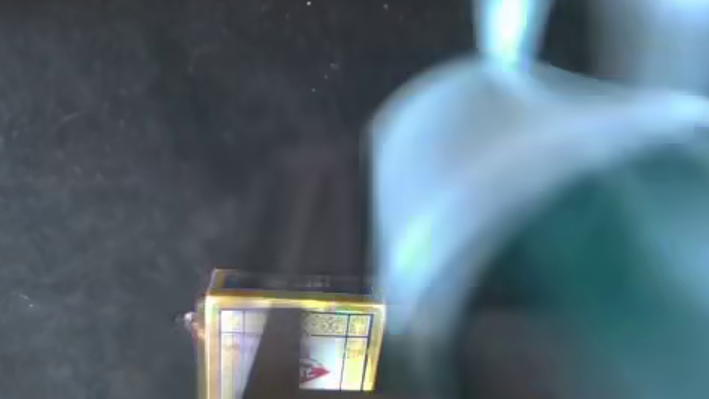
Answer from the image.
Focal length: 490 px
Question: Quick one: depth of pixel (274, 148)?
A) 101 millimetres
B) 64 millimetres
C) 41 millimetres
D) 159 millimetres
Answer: D

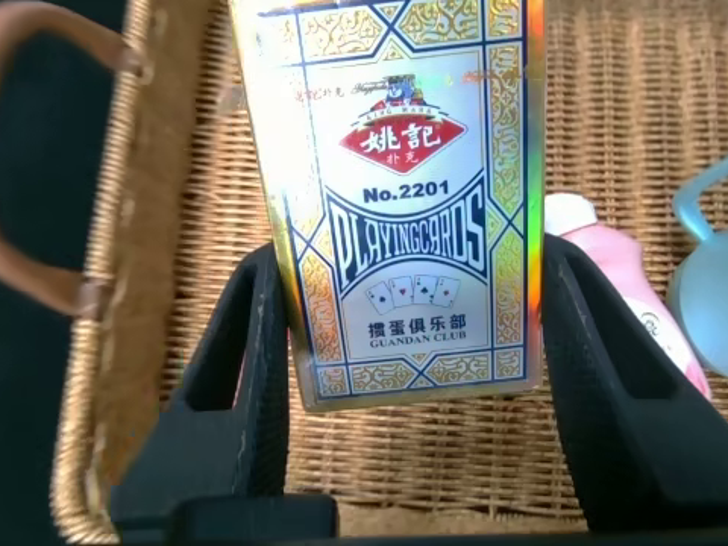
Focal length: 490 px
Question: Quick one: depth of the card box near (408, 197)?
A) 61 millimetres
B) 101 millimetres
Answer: B

